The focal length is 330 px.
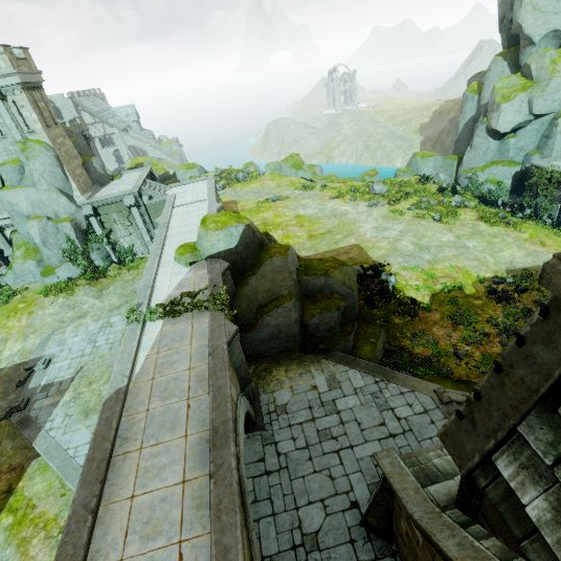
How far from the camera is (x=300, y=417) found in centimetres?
1492

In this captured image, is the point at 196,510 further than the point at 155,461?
No

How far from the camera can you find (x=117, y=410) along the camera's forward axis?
10602mm

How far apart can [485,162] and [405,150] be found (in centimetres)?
3410

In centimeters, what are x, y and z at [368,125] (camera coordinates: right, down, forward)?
(1913, -3360, 7159)

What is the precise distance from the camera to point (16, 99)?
78.2 feet

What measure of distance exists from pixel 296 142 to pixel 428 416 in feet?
239

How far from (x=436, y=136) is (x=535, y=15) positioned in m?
34.0

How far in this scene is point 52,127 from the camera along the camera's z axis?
26.5 m

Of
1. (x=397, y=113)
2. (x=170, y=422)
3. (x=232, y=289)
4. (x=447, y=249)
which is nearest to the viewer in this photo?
(x=170, y=422)

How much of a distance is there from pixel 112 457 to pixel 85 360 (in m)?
13.3

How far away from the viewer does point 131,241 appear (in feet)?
98.9

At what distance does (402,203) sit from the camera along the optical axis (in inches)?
1210

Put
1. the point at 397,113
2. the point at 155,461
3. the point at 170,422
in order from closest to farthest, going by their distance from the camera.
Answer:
the point at 155,461, the point at 170,422, the point at 397,113

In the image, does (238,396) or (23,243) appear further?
(23,243)

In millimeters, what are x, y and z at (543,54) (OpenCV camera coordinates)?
(20567, -17638, 25752)

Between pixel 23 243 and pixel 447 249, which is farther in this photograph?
pixel 23 243

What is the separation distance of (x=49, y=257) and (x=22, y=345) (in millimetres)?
7450

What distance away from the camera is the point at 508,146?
29.4m

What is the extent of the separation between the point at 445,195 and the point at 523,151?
294 inches

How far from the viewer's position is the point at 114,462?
9.42 metres

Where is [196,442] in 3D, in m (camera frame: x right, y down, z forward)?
(-2.35, 4.52, 9.47)

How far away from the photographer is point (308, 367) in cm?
1712
